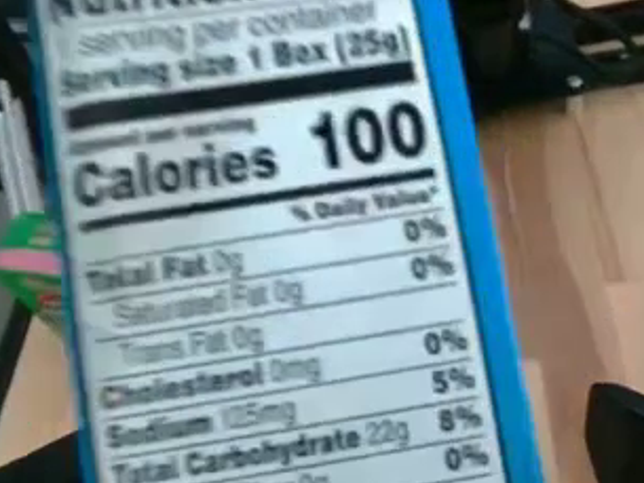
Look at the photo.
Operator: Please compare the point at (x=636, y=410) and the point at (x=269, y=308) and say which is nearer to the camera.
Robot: The point at (x=269, y=308).
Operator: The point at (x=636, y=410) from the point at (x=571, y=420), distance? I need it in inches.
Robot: 11.7 inches.
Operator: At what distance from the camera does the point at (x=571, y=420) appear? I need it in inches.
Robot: 14.4 inches.
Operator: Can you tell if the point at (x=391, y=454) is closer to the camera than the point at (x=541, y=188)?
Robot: Yep.
